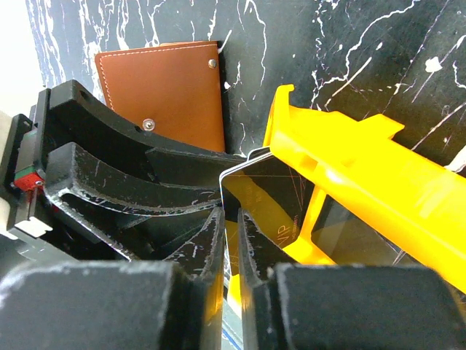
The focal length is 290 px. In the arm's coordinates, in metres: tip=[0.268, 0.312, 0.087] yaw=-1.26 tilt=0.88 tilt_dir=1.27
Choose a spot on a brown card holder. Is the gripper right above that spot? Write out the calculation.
Brown card holder: pixel (167, 84)
Spot straight below the gripper: (232, 215)
Gap right in the image ≈ -0.098 m
Gap up in the image ≈ 0.057 m
Image right, in the arm's axes = (cos(yaw), sin(yaw)) = (cos(-1.26), sin(-1.26)) = (0.306, -0.952)
Image up, in the arm's axes = (-sin(yaw), cos(yaw)) = (0.952, 0.306)
Move = gap right × image right + gap up × image up = -0.098 × (0.306, -0.952) + 0.057 × (0.952, 0.306) = (0.024, 0.111) m
Target = tip + move = (0.268, 0.312) + (0.024, 0.111) = (0.292, 0.423) m
Length of the move = √(0.024² + 0.111²) = 0.114 m
Lined up (within 0.02 m)? 0.114 ≥ 0.02, so no
